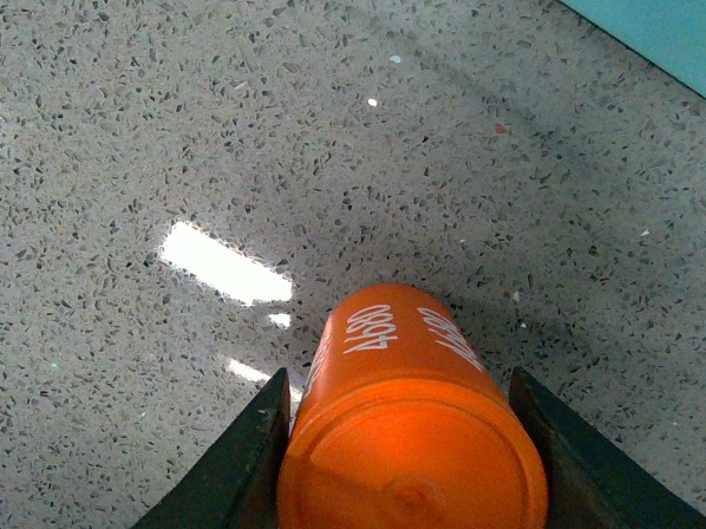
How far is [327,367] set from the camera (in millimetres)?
91

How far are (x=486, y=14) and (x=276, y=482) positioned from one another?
0.14 m

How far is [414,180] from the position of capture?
0.15 m

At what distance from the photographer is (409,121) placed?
143 millimetres

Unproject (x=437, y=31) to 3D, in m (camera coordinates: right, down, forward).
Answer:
(0.025, -0.069, 0.139)

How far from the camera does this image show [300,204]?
14.8 cm

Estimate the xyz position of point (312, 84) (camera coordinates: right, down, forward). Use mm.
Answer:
(-12, -54, 143)

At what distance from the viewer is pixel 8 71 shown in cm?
14.6

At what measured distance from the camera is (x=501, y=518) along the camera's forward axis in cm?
7.4

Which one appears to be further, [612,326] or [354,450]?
[612,326]

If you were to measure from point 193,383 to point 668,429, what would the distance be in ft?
0.53

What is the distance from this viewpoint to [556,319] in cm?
15.1

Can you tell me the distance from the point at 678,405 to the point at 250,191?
156mm

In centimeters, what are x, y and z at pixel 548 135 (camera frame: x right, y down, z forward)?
(5.9, -3.9, 14.2)

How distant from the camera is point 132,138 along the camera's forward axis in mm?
147

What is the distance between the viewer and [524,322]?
5.95 inches

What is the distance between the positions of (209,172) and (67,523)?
5.48 inches

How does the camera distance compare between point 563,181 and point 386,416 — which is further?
point 563,181

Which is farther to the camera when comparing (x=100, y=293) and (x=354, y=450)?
(x=100, y=293)

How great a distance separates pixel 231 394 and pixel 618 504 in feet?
0.40

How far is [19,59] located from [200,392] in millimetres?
120
